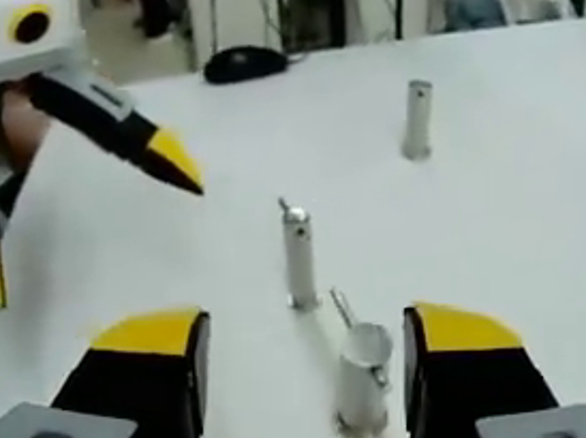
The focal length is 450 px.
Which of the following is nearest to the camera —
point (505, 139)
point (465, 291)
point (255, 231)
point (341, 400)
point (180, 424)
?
point (180, 424)

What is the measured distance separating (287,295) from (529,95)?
376 millimetres

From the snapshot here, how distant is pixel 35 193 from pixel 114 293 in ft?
0.54

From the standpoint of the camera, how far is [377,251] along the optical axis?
29.1cm

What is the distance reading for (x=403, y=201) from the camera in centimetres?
32.8

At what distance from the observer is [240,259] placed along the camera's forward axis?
0.966 feet

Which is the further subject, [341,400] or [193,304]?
[193,304]

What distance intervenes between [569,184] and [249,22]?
1541 millimetres

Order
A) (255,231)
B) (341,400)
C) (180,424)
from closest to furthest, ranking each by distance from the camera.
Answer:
(180,424) → (341,400) → (255,231)

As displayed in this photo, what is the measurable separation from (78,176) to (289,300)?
24.4cm

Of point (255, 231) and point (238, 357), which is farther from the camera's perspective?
point (255, 231)

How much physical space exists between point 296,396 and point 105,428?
6.23 inches

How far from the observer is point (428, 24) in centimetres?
228.2

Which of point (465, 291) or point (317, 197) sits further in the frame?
point (317, 197)

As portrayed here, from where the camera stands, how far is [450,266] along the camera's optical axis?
0.896 ft

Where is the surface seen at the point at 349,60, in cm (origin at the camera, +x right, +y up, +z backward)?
(7.7, 20.9, -57.5)

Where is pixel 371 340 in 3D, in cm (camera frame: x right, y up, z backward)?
(2.8, -4.5, -16.0)

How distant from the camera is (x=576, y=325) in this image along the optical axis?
0.718ft

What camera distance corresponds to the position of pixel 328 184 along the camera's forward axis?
35.3 cm

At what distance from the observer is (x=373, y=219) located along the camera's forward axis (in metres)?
0.32

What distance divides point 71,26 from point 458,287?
278 millimetres

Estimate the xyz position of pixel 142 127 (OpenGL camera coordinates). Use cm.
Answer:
(-9.7, 5.6, -27.5)

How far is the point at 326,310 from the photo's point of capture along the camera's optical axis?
25.6 centimetres
